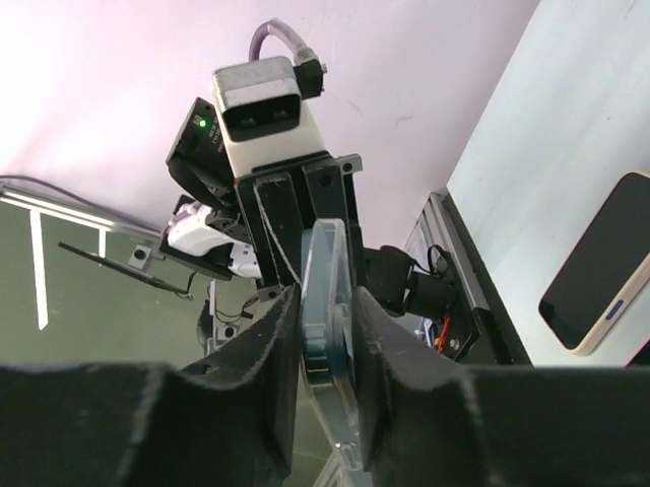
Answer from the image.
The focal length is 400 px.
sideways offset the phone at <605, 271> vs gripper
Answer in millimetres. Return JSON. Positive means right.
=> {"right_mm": 221}
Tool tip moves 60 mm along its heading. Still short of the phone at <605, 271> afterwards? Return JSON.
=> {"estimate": true}
